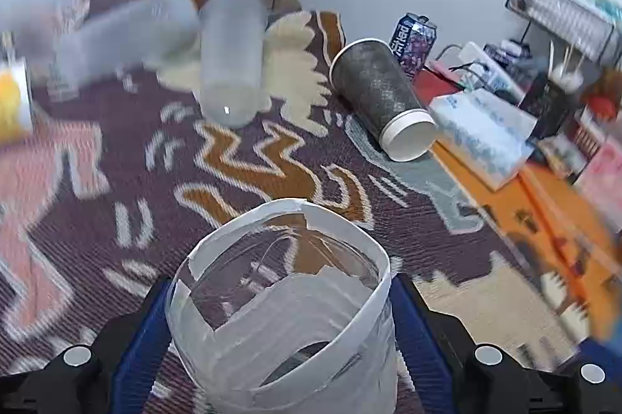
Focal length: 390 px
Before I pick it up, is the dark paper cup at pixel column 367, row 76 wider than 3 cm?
yep
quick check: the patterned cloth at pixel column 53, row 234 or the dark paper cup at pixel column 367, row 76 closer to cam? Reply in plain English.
Weighing the patterned cloth at pixel column 53, row 234 against the dark paper cup at pixel column 367, row 76 for camera distance, the nearer is the patterned cloth.
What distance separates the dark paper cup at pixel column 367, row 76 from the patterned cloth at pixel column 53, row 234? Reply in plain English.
The dark paper cup at pixel column 367, row 76 and the patterned cloth at pixel column 53, row 234 are 33.6 cm apart.
